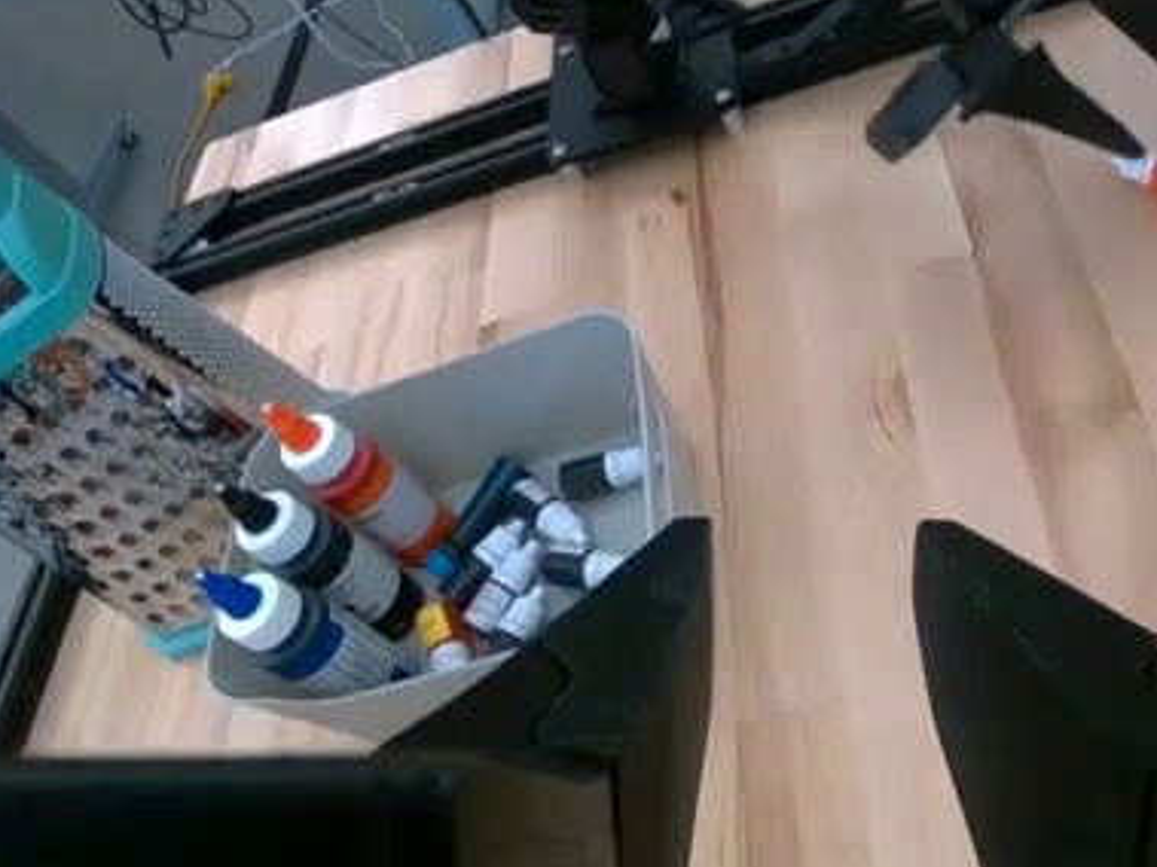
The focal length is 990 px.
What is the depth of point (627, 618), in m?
0.080
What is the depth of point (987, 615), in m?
0.082
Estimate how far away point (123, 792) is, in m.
0.035
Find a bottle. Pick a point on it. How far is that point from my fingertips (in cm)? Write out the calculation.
Where the fingertips would meet: at (820, 572), depth ≈ 11.0 cm
Bottle: at (370, 493), depth ≈ 43.6 cm
Forward = object depth - fingertip depth = 43.6 - 11.0 = 32.6 cm
Right of the fingertips ≈ -16.8 cm
Down from the fingertips ≈ 2.2 cm
Straight-line distance = √(forward² + right² + down²) = √(32.6² + (-16.8)² + 2.2²) = 36.7 cm
